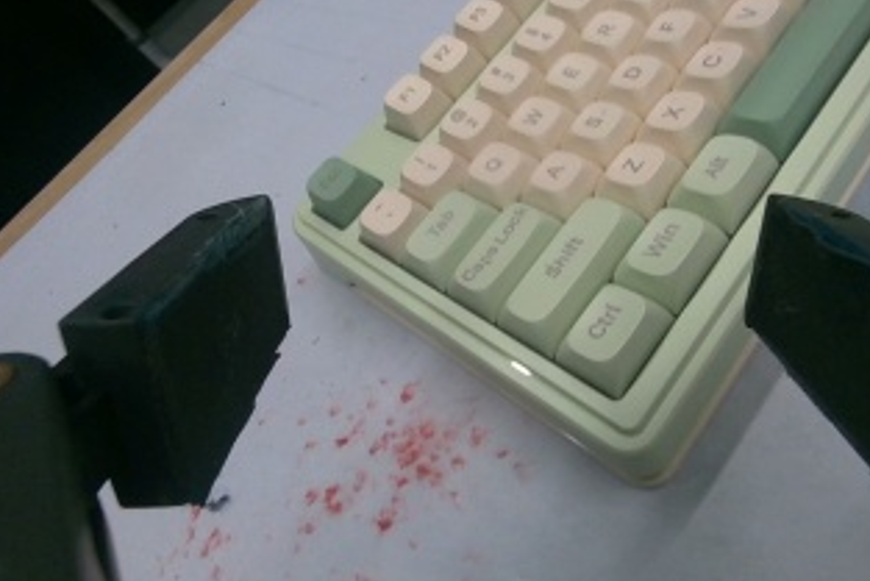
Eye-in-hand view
- Distance from the keyboard at pixel (665, 79) to the green space bar at pixel (790, 84), in centimeters? Format: JSON
- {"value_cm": 3.2}
- How much jaw opening does the Ctrl key at pixel (615, 334) require, in centimeters? Format: JSON
- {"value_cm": 1.7}
- Can you tell me which is farther away, the Ctrl key at pixel (615, 334) or the keyboard? Format: JSON
- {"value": "keyboard"}
